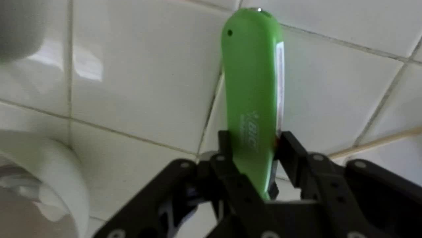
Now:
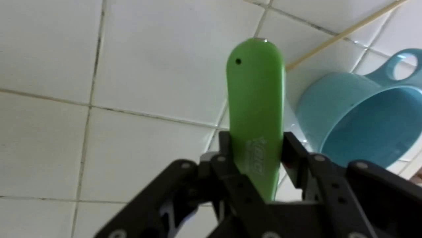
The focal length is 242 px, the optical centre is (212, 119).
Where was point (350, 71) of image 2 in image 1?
out of view
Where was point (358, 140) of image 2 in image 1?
out of view
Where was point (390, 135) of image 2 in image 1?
out of view
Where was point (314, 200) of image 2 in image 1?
on the gripper
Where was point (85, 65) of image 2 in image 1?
[200, 117]
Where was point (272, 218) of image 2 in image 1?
on the gripper
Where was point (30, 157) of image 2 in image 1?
hidden
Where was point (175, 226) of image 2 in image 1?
on the gripper
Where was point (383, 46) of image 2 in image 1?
out of view
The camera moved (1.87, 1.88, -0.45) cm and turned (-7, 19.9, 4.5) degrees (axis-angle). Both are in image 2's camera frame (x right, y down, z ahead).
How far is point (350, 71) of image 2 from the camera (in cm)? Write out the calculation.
In image 1: out of view, so can't triangulate
Depth: about 23.8 cm
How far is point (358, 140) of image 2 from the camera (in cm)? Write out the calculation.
In image 1: out of view, so can't triangulate
Depth: about 24.8 cm
